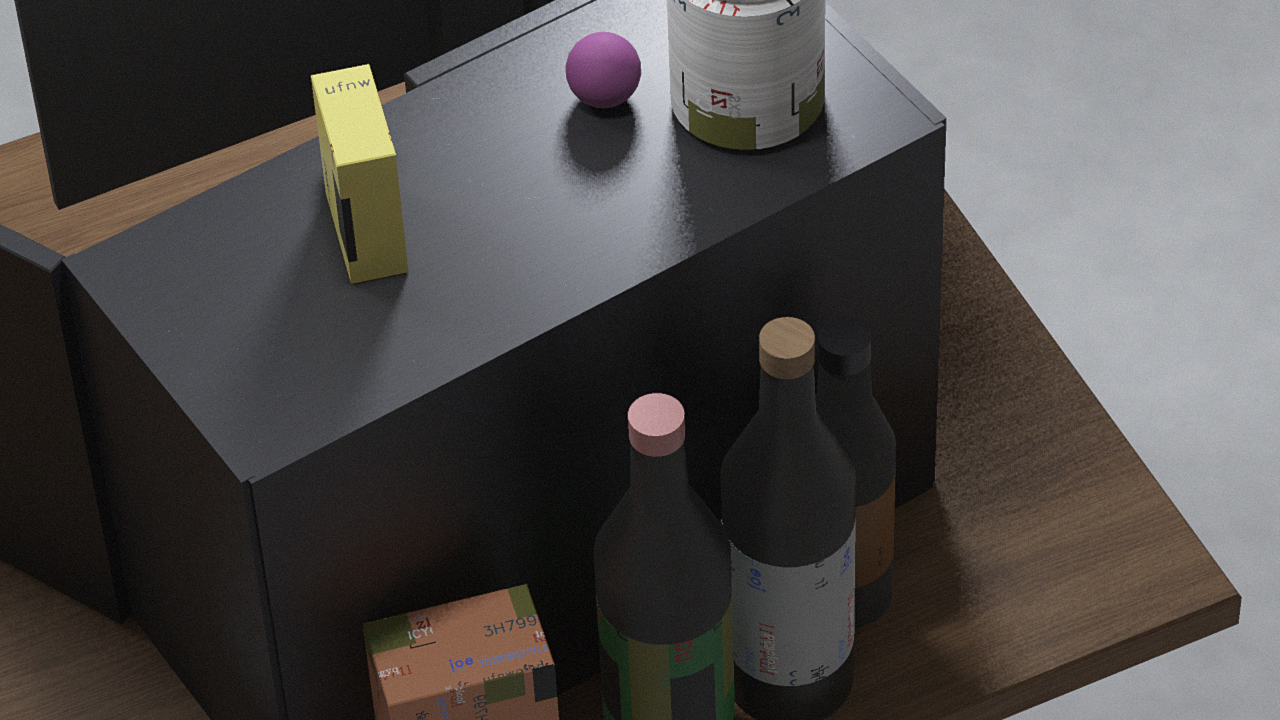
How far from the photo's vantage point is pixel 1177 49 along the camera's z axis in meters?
3.73

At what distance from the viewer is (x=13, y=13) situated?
3.81m

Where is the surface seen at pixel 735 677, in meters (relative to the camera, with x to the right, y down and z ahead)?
(0.056, 0.186, 2.451)

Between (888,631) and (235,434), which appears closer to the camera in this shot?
(235,434)

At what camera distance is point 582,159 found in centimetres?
233.0

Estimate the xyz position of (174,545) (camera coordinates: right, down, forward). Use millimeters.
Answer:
(-263, 105, 2361)

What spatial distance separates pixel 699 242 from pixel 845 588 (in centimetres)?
23.6

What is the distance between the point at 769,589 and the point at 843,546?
0.05 meters

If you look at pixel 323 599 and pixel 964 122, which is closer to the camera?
pixel 323 599

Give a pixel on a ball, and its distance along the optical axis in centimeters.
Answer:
(603, 69), 232.5 centimeters

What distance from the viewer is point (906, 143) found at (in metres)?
2.33

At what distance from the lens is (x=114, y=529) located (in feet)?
8.09

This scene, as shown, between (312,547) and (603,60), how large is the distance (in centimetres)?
31.9

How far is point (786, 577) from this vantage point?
235.2cm

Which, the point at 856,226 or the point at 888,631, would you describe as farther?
the point at 888,631

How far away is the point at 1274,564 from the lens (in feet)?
10.96

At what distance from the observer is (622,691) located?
2.36 metres

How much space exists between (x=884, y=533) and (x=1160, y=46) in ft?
4.52
